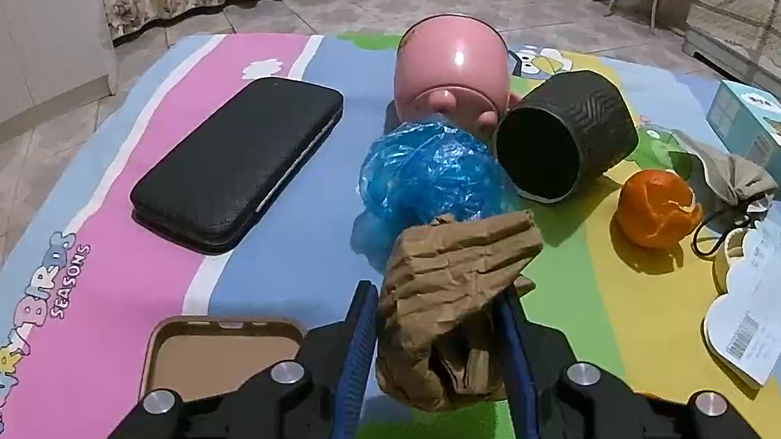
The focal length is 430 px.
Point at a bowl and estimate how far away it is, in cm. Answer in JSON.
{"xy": [451, 77], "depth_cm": 24.2}
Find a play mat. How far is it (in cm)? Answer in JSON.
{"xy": [265, 274], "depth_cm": 19.3}
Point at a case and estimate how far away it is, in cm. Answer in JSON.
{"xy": [237, 168], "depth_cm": 23.0}
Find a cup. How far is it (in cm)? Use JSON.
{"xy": [563, 137], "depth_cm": 20.9}
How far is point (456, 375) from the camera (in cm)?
10.3
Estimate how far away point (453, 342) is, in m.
0.11
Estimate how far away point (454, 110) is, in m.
0.24
